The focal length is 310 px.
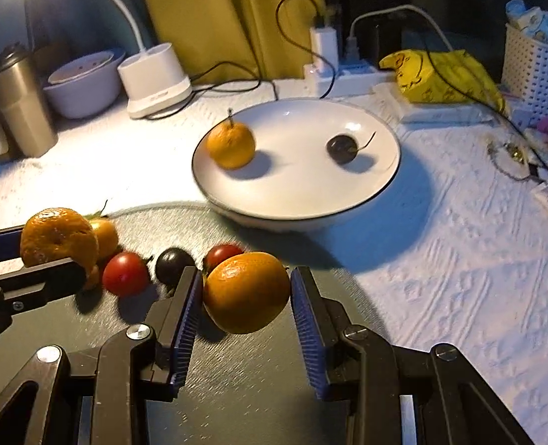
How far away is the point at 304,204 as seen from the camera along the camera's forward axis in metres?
0.238

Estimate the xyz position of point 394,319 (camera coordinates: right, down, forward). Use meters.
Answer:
(0.074, 0.060, 0.171)

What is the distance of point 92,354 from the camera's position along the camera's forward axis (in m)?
0.069

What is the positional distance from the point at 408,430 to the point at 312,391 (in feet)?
0.194

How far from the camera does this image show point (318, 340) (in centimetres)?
8.1

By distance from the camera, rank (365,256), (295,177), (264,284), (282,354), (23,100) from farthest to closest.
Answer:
(23,100) → (295,177) → (365,256) → (282,354) → (264,284)

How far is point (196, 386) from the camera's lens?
0.152 meters

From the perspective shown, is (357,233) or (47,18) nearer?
(357,233)

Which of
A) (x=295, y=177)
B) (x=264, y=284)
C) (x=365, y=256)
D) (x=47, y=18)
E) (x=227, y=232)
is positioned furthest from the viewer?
(x=47, y=18)

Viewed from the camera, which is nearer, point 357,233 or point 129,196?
point 357,233

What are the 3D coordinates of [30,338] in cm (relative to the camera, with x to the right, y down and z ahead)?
(-18.2, 9.6, 16.8)

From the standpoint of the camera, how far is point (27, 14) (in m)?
0.318

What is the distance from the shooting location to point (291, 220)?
7.62 inches

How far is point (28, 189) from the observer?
29.9 cm

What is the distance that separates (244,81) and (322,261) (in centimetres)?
34.7

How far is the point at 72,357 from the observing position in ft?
0.218

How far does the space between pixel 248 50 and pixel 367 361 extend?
451mm

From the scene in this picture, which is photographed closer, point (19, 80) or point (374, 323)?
point (374, 323)

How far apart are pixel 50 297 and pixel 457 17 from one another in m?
0.672

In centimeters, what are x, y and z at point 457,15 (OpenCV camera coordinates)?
(35.5, -36.6, 39.4)

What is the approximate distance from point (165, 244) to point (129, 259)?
4.3 centimetres

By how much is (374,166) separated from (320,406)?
0.196m

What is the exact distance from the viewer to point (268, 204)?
9.57 inches
